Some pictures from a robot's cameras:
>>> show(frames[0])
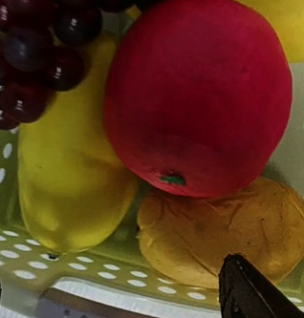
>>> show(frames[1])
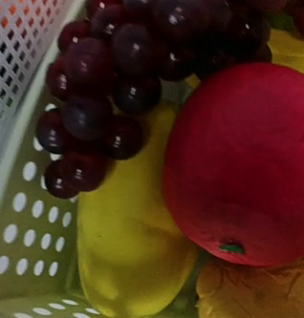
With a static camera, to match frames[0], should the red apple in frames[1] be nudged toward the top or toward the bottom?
Toward the top
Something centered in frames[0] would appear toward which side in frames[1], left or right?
Right
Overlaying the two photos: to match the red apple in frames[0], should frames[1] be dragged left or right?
Left
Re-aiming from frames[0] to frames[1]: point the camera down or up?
Up
